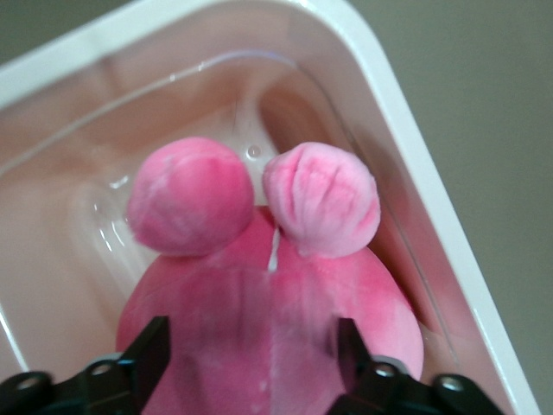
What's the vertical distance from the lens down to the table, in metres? 0.277 m.
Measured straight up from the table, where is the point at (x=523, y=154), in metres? 0.000 m.
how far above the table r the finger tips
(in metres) 0.121 m.
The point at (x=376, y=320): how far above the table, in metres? 0.122 m.
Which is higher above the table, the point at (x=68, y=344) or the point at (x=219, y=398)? The point at (x=219, y=398).
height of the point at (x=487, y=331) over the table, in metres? 0.138 m.
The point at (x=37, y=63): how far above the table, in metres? 0.134 m.
